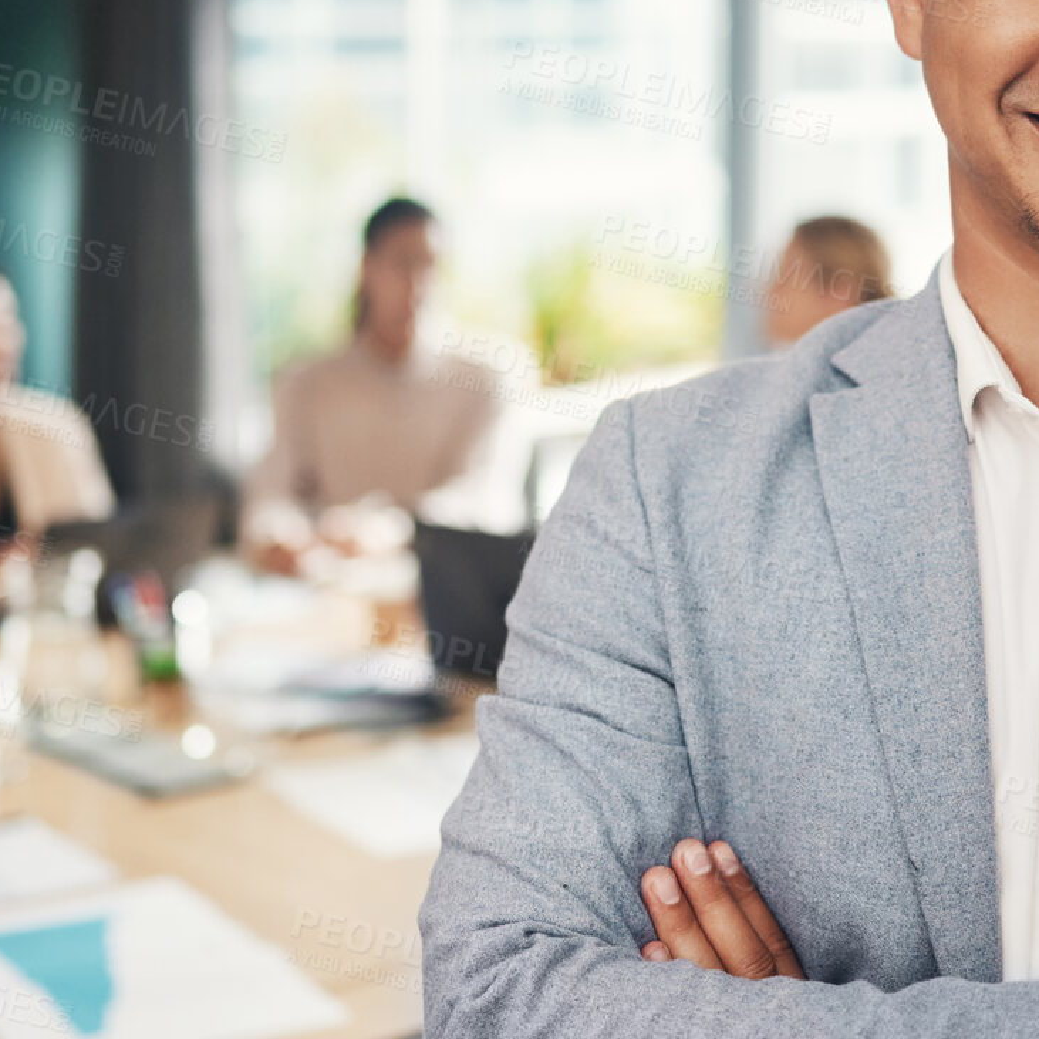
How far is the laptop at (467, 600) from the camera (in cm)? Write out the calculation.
Edges: (477, 530), (477, 677)
True size ≈ 24.0 cm
Apparent size = 677 - 530 = 147 px
Focal length ≈ 1940 px
Depth = focal length × true size / apparent size = 1940 × 24.0 / 147 = 316.7 cm
